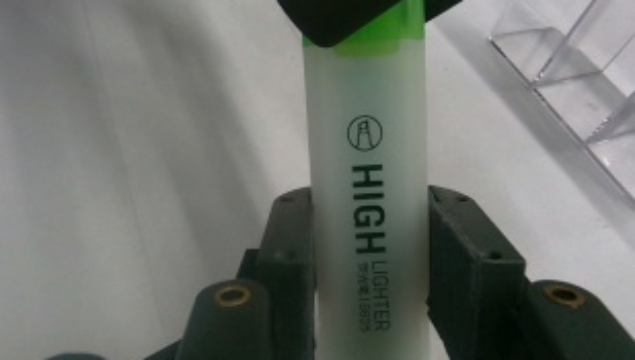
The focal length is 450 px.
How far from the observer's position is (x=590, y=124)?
0.722ft

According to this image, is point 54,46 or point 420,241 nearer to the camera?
point 420,241

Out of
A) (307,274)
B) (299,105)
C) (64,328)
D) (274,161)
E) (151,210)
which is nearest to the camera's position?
(307,274)

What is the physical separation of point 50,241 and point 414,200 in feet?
0.390

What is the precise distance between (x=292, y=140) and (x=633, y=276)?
0.490 feet

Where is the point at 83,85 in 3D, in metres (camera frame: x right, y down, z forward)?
(-0.094, -0.038, 0.184)

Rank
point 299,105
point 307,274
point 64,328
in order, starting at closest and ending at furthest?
point 307,274 < point 64,328 < point 299,105

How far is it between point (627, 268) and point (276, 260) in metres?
0.171

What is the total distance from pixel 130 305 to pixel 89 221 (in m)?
0.034

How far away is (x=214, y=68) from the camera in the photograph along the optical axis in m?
0.203

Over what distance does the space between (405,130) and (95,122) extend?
136 millimetres

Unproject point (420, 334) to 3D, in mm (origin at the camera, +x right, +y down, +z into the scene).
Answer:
(22, 33, 93)

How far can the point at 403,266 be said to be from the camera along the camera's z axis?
89 millimetres

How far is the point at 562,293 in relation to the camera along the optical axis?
6.9cm

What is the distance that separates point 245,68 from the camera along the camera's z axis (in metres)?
0.206

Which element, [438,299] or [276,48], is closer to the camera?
[438,299]

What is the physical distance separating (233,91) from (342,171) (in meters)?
0.123

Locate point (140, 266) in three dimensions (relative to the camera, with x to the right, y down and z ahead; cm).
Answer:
(-5.7, 2.8, 14.4)

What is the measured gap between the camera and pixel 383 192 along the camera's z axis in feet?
0.284

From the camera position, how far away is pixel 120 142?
17.0cm

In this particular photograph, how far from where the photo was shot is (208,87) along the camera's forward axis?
19.5 centimetres

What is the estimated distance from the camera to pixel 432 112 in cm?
21.1

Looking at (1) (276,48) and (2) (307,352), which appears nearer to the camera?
(2) (307,352)
